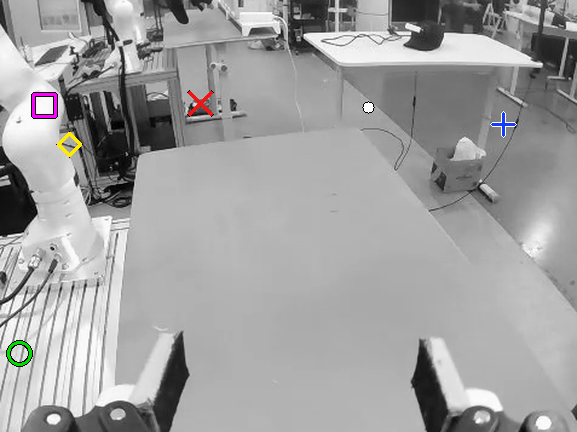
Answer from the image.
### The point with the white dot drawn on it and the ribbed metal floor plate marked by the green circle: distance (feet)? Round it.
About 11ft.

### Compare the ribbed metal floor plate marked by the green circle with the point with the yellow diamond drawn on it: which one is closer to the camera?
The ribbed metal floor plate marked by the green circle.

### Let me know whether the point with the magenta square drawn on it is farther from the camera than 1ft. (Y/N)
Y.

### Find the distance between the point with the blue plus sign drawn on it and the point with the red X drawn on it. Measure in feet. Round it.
About 8ft.

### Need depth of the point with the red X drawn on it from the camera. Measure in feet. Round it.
About 11ft.

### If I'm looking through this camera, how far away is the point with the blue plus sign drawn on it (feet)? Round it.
About 11ft.

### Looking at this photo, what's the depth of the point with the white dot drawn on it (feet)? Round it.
About 12ft.

